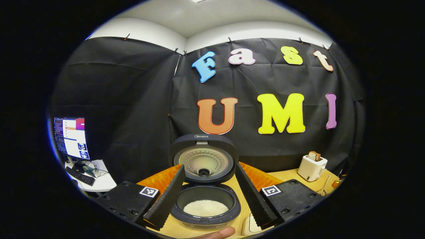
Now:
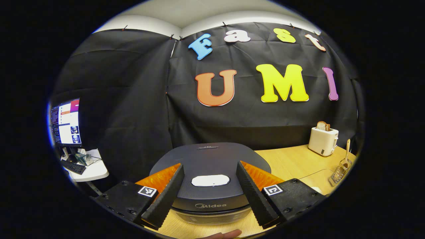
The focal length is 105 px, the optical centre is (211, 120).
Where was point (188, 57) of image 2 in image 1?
[191, 77]
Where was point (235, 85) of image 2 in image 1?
[235, 114]
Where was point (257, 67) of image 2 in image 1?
[258, 98]
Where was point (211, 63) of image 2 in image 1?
[213, 88]
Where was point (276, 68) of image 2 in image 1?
[277, 98]
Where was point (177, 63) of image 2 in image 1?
[180, 84]
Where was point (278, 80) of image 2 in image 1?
[277, 112]
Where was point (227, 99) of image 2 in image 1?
[226, 129]
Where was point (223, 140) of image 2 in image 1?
hidden
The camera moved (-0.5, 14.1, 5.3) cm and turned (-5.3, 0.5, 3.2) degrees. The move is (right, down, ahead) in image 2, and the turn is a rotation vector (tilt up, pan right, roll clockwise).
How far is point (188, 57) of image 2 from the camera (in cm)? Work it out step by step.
Match in image 1: (191, 77)
Lens distortion: too large to triangulate
Estimated depth ≈ 76.5 cm
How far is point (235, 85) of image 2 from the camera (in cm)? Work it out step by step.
Match in image 1: (235, 114)
Lens distortion: too large to triangulate
Estimated depth ≈ 62.1 cm
